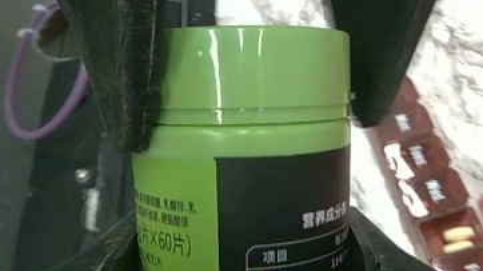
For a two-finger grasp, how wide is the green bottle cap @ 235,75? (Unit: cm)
1.7
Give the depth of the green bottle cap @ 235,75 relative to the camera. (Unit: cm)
9.4
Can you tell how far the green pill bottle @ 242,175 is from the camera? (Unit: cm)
9.6
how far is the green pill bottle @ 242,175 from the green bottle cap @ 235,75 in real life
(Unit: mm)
18
